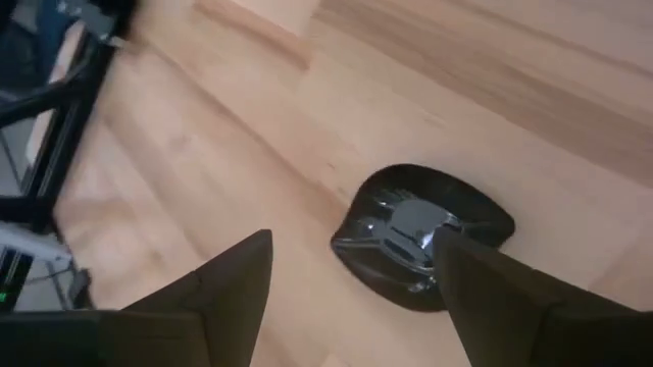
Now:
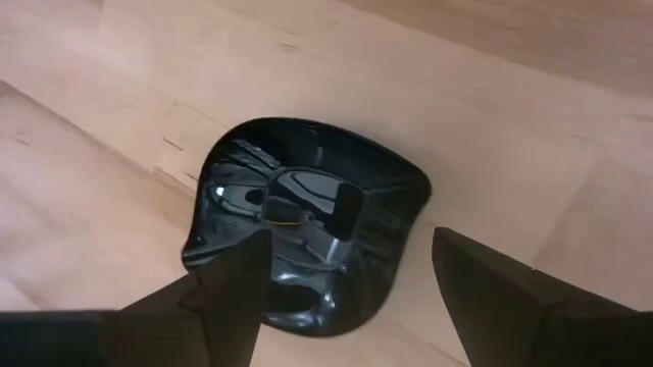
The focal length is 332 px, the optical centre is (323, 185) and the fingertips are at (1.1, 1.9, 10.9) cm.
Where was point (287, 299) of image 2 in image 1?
[394, 282]
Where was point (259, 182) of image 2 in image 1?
[392, 206]
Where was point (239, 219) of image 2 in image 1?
[374, 227]
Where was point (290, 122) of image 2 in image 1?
[422, 170]
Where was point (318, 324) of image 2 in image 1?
[411, 301]
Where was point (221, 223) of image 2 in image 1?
[362, 228]
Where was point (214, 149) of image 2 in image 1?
[369, 180]
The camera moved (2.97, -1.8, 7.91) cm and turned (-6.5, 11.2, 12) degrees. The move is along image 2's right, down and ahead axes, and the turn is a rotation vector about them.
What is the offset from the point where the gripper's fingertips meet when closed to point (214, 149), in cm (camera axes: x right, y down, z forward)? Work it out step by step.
In image 1: (369, 180)
Lens distortion: small
With the camera's turn undone = (369, 180) rotated by (6.5, -11.2, -12) degrees = (298, 140)
Shift in x = 298 - 214 = 84 px
Pixels from centre = 298 - 323 = -25 px
Depth = (focal length * move right - pixels from centre * move ahead) / shift = (332 * 2.97 - (-25) * 7.91) / 84 = (986.04 - (-197.75)) / 84 = 1183.79 / 84 = 14.1 cm
Right of the camera = (x - centre x) * depth / focal length = (214 - 323) * 14.1 / 332 = -4.6 cm
Down from the camera = (y - centre y) * depth / focal length = (149 - 185) * 14.1 / 332 = -1.5 cm
Offset = (right, down, depth) - fingertips = (-4.6, -1.5, 14.1) - (1.1, 1.9, 10.9) = (-5.7, -3.4, 3.2) cm
Between the fingers? no
